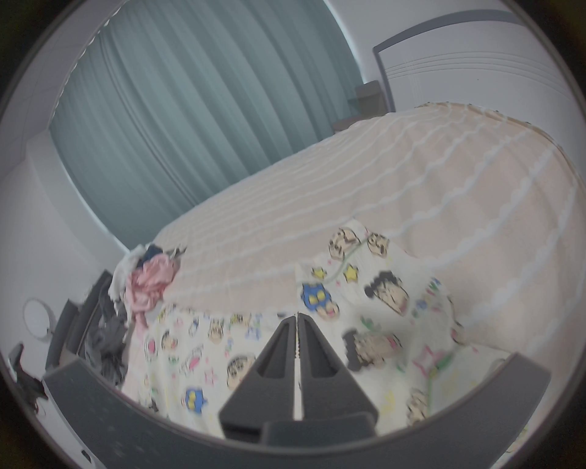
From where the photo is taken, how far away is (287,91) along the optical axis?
85.6 cm

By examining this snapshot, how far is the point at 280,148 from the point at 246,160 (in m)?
0.286

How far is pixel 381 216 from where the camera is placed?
244mm

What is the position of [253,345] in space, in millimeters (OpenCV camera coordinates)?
(-52, 146, 179)

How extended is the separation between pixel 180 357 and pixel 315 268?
28.7cm

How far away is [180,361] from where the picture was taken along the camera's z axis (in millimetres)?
189

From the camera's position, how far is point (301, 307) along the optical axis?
0.184m

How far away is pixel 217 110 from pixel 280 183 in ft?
2.976

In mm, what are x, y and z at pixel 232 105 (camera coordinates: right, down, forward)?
(-427, -911, 880)

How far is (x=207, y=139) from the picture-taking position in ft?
3.305

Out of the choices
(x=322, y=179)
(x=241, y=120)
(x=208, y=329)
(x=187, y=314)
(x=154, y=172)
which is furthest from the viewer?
(x=154, y=172)

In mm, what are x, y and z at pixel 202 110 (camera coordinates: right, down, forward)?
(-656, -902, 866)

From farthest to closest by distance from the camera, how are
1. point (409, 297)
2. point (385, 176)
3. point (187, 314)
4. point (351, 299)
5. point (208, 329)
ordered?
point (385, 176)
point (187, 314)
point (208, 329)
point (351, 299)
point (409, 297)

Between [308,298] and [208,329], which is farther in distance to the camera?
[208,329]

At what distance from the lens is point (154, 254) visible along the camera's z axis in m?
0.502

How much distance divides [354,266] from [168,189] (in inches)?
66.11

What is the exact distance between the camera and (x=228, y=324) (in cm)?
21.2

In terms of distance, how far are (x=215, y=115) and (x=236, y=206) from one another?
87.5 cm

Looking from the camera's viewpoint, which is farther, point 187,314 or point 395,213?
point 187,314

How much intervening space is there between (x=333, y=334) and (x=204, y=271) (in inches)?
13.75

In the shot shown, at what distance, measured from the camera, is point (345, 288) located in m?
0.182

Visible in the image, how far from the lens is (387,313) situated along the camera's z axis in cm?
14.1

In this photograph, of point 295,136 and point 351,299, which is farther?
point 295,136
